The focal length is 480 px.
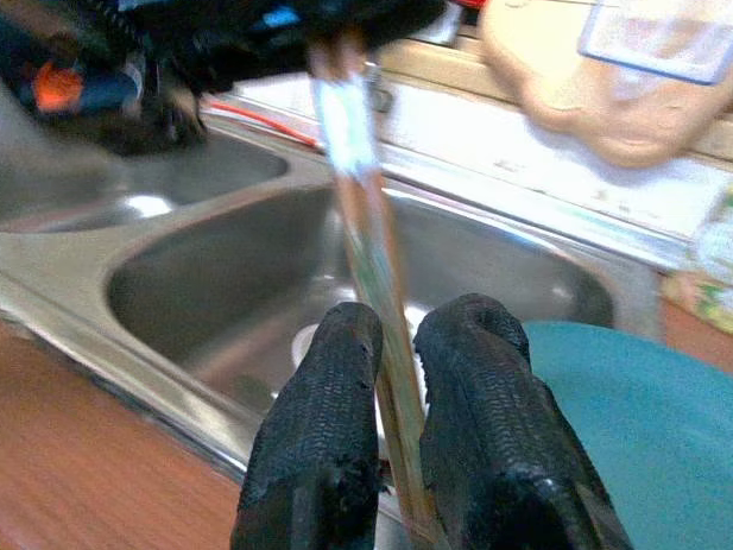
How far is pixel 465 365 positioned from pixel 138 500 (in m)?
0.171

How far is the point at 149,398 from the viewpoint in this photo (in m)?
0.226

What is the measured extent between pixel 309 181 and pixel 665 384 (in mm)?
404

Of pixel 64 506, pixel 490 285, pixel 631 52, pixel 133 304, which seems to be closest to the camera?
pixel 64 506

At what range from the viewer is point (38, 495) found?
7.13 inches

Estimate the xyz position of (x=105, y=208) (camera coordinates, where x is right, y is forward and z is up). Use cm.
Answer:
(-38.4, 69.3, 9.8)

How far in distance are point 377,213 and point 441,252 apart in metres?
0.431

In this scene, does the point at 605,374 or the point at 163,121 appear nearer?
the point at 163,121

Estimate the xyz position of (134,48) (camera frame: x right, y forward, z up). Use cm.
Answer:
(-5.5, 11.1, 5.3)

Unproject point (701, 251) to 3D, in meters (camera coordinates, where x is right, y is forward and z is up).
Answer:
(0.289, 0.412, 0.021)

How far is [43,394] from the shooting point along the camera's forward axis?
223 mm

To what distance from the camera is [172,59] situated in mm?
115

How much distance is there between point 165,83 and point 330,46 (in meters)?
0.043

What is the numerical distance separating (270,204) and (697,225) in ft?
1.467

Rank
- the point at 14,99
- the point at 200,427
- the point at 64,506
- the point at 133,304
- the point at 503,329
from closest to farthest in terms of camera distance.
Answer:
the point at 503,329 → the point at 14,99 → the point at 64,506 → the point at 200,427 → the point at 133,304

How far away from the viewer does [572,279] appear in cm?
46.9

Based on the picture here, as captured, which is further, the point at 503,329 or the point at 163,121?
the point at 163,121

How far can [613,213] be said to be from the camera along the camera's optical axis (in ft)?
1.756

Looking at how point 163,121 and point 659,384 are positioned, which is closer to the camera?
point 163,121

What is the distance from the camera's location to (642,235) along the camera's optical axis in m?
0.513

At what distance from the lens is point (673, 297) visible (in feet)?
1.422

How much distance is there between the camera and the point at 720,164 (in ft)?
1.572

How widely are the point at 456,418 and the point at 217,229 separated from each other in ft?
1.306
